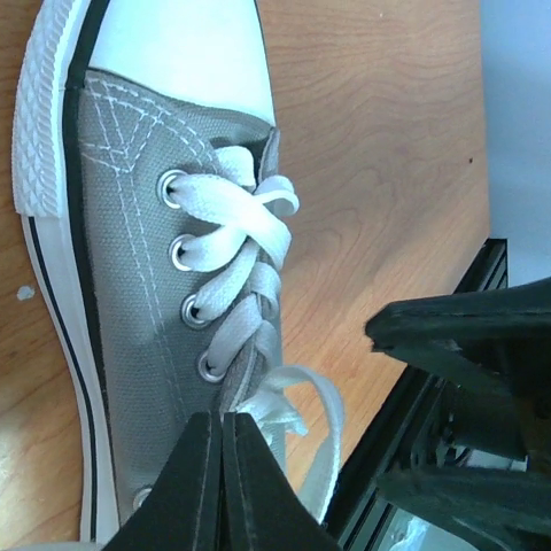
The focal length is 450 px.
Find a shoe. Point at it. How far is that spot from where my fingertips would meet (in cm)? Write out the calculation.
Where the fingertips would meet: pixel (223, 439), depth ≈ 9.5 cm
Shoe: pixel (153, 200), depth ≈ 10.7 cm
Forward = object depth − fingertip depth = 10.7 − 9.5 = 1.2 cm
Right of the fingertips ≈ -1.7 cm
Down from the fingertips ≈ -5.3 cm
Straight-line distance = √(forward² + right² + down²) = √(1.2² + (-1.7)² + (-5.3)²) = 5.7 cm
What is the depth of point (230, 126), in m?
0.12
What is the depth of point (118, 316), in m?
0.11
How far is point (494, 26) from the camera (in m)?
0.52
